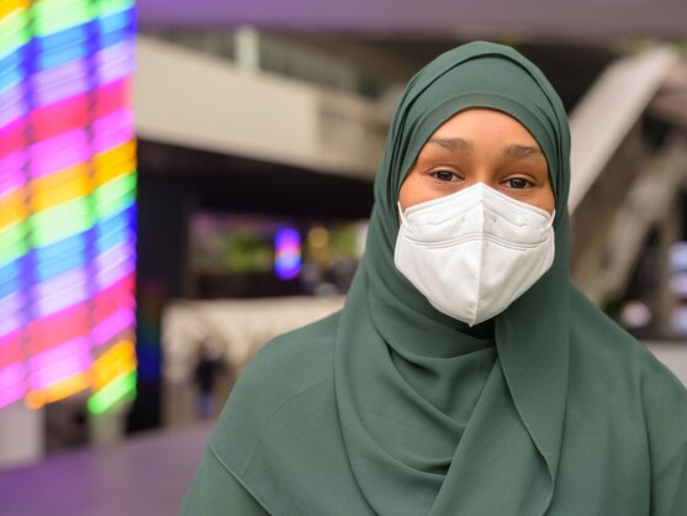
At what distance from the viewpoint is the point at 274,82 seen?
1017 centimetres

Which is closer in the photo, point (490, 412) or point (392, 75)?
point (490, 412)

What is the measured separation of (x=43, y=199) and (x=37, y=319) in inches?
24.5

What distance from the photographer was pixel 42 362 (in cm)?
448

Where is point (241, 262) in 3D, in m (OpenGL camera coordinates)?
(-2.08, -0.09, -17.57)

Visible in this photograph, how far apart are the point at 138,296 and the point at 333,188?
7453 mm

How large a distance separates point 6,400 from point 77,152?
135cm

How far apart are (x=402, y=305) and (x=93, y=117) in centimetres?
390

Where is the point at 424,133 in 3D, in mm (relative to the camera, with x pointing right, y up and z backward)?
(104, 159, -1107)

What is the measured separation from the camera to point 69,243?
4554 mm

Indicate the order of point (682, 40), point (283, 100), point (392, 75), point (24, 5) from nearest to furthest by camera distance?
point (24, 5) → point (682, 40) → point (283, 100) → point (392, 75)

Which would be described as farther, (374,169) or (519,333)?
(374,169)

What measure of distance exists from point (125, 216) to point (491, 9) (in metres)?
2.38

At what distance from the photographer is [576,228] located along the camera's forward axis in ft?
30.3

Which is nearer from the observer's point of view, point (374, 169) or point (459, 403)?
point (459, 403)

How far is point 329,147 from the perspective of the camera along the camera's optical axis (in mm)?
11172

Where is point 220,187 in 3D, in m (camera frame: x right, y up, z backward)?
(-1.72, 0.99, -12.03)

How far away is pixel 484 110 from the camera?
1.09 metres

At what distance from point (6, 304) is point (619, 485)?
3.91 meters

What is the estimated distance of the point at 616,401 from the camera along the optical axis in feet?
3.73

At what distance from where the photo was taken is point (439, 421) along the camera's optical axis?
1.11 metres

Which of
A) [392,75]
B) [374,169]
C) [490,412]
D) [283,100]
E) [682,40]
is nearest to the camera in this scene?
[490,412]

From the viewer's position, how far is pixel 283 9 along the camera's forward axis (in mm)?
4751
